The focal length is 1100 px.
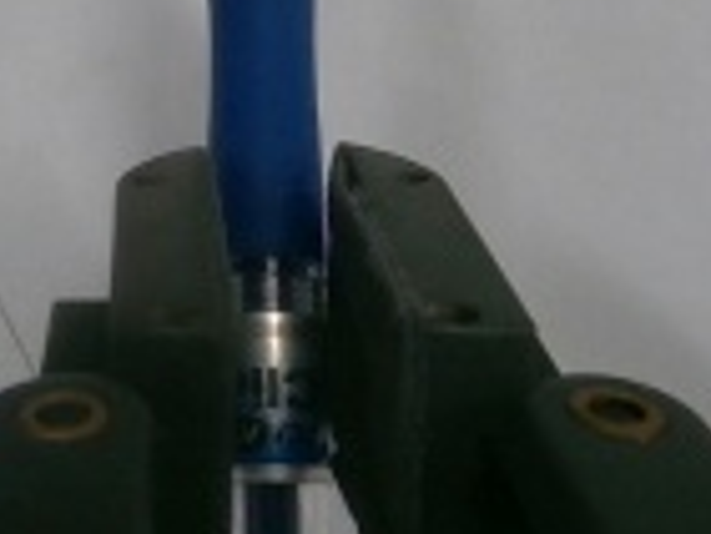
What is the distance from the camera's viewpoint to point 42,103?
0.485 feet

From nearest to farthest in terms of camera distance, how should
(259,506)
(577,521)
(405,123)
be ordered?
(577,521) → (259,506) → (405,123)

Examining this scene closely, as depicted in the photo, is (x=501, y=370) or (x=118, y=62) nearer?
(x=501, y=370)

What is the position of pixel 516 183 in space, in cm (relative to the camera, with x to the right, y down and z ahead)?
(2.0, -1.1, 14.7)

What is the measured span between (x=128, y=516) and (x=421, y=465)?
0.073 ft

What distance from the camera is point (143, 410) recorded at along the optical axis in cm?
6.9

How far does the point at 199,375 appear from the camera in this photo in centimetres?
7.3

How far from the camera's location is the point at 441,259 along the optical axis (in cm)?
8.4

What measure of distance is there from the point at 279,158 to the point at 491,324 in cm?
2.5

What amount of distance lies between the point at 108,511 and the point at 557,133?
10.4 centimetres

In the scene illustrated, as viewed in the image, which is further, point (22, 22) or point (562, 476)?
point (22, 22)

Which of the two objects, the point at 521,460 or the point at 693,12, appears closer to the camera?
the point at 521,460

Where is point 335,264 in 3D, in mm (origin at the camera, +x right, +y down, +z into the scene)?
(-2, 0, 92)

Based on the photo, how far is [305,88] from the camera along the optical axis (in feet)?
0.307

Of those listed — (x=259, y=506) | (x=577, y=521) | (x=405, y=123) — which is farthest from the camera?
(x=405, y=123)

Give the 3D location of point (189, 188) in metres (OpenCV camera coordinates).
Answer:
(-0.014, -0.007, 0.091)

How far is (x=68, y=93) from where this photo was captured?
0.488 ft

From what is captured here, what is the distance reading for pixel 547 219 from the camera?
14.6 cm

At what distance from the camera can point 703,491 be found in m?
0.066

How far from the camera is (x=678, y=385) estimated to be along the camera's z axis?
139 millimetres

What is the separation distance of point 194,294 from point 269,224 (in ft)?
0.048

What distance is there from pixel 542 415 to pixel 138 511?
0.086ft

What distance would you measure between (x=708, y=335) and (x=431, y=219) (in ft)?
0.211
